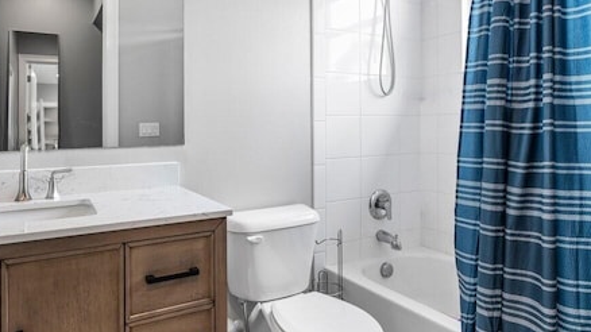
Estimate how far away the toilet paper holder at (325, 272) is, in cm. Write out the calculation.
Endpoints: (338, 229), (338, 298)
Actual span ≈ 34.2 cm
Apparent span = 298 - 229 = 69 px
Focal length ≈ 420 px
Distance from the camera = focal length * actual span / apparent span = 420 * 34.2 / 69 = 208.2 cm
